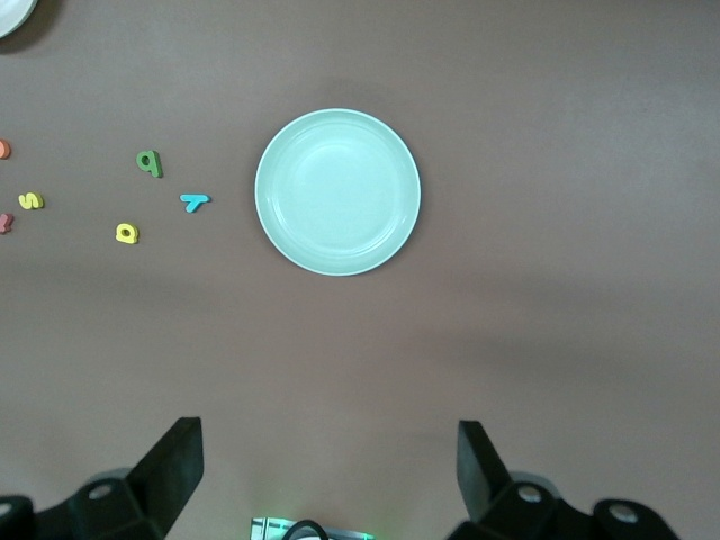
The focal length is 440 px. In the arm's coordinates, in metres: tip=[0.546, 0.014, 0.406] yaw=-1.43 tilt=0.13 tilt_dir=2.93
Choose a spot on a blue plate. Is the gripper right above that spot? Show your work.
Blue plate: pixel (339, 179)
Going straight down, the gripper lands at: (364, 245)
Offset right in the picture: about -0.031 m
Offset up in the picture: about 0.082 m
Picture right, in the arm's axes = (cos(yaw), sin(yaw)) = (cos(-1.43), sin(-1.43)) = (0.140, -0.990)
Picture up, in the arm's axes = (-sin(yaw), cos(yaw)) = (0.990, 0.140)
Move = offset right * picture right + offset up * picture up = -0.031 * (0.140, -0.990) + 0.082 * (0.990, 0.140) = (0.077, 0.042) m
New position = tip + move = (0.546, 0.014) + (0.077, 0.042) = (0.623, 0.056) m
Distance to move = sqrt(0.077^2 + 0.042^2) = 0.088 m
Lined up (within 0.02 m)? 0.088 >= 0.02, so no
